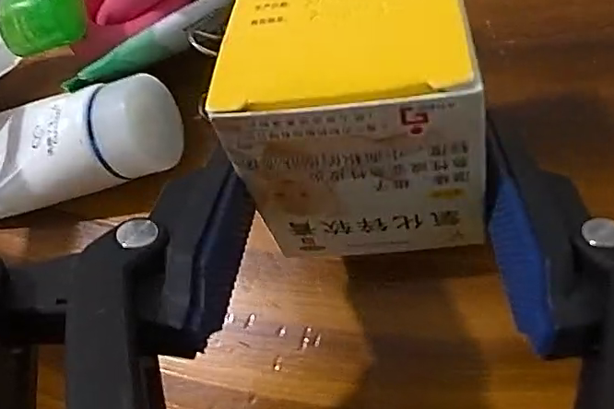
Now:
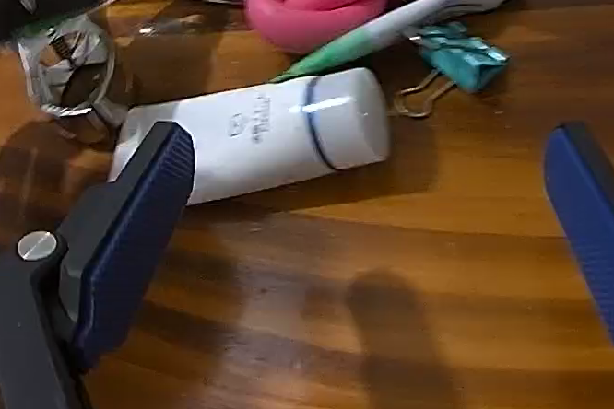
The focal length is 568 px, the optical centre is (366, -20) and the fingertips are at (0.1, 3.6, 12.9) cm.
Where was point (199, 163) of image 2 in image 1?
[10, 177]
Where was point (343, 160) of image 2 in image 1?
[127, 170]
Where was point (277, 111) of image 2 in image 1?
[64, 123]
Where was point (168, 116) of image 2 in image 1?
out of view
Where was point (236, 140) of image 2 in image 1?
[37, 152]
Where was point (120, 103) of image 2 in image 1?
out of view
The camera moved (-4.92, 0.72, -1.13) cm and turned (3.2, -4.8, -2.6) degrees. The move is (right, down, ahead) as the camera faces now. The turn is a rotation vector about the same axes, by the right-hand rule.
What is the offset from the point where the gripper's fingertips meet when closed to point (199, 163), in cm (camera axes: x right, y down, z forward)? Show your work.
Same point in image 1: (10, 177)
Lens distortion: too large to triangulate
Estimated depth ≈ 15.9 cm
Right of the camera ≈ -5.0 cm
Down from the camera ≈ 5.5 cm
From the fingertips = (right, down, depth) − fingertips = (-5.0, 5.5, 15.9) − (0.1, 3.6, 12.9) = (-5.1, 1.9, 3.0) cm
Would closing now pinch that exact spot? no
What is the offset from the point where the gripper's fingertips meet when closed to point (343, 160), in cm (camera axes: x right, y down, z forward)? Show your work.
Same point in image 1: (127, 170)
Lens distortion: too large to triangulate
Estimated depth ≈ 15.2 cm
Right of the camera ≈ -0.6 cm
Down from the camera ≈ 5.0 cm
From the fingertips = (right, down, depth) − fingertips = (-0.6, 5.0, 15.2) − (0.1, 3.6, 12.9) = (-0.7, 1.4, 2.3) cm
Would closing now pinch that exact spot? no
